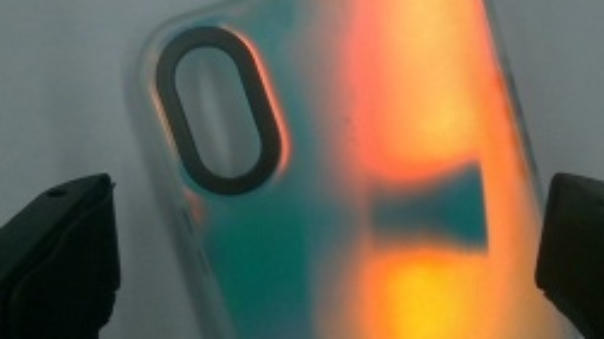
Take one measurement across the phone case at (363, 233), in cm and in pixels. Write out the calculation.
True size ≈ 8.3 cm
Endpoints: (196, 276), (534, 191)
Size in the image = √((534 − 196)² + (276 − 191)²) = 349 px
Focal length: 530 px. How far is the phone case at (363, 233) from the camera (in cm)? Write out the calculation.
Depth = focal length × true size ÷ size in the image = 530 × 8.3 ÷ 349 = 12.6 cm
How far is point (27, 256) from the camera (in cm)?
6.4
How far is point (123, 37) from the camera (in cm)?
11.1
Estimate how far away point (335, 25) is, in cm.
11.6
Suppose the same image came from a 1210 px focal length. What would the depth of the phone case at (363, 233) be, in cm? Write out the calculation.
Depth = focal length × true size ÷ size in the image = 1210 × 8.3 ÷ 349 = 28.8 cm
